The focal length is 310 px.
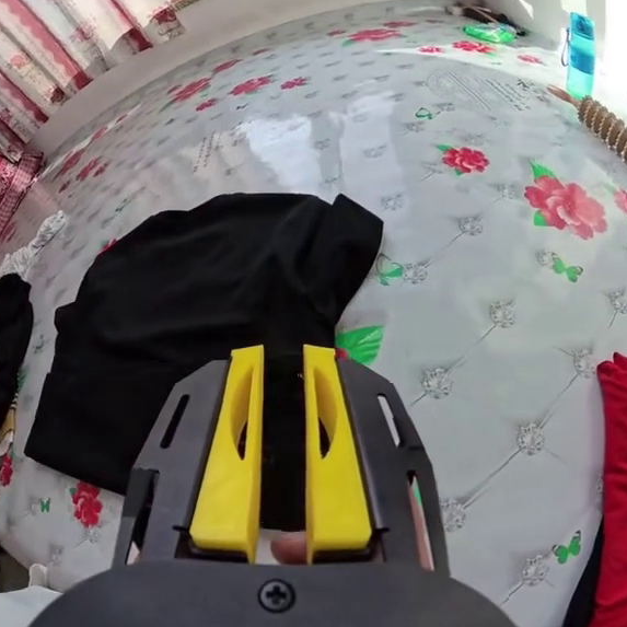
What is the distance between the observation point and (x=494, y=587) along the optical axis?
21.6 centimetres

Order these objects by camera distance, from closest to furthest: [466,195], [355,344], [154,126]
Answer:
1. [355,344]
2. [466,195]
3. [154,126]

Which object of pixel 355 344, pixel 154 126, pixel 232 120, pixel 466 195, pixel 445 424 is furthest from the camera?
pixel 154 126

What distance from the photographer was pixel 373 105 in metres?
0.681

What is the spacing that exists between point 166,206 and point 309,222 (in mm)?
425

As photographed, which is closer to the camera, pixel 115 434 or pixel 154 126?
pixel 115 434

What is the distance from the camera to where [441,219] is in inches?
18.19

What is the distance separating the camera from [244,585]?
39mm

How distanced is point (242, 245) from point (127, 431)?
1.201ft

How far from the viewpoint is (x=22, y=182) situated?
1.455 metres

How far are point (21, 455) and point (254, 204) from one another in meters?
0.763

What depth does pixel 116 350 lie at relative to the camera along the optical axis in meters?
0.479

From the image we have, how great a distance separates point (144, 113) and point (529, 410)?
177.3 cm

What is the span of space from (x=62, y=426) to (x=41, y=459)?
94mm

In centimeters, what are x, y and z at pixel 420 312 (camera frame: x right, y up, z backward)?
(14.0, 0.4, -39.6)

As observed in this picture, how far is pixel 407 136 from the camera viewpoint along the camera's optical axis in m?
0.588

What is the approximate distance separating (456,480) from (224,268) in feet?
1.500

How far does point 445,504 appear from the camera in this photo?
27.6cm

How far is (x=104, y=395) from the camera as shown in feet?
1.437

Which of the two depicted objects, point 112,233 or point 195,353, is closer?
point 195,353

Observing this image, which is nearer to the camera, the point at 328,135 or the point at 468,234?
the point at 468,234

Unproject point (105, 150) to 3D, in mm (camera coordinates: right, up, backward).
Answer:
(-925, 809, -1142)

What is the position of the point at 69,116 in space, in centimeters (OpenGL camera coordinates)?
(-149.0, 137.3, -139.5)
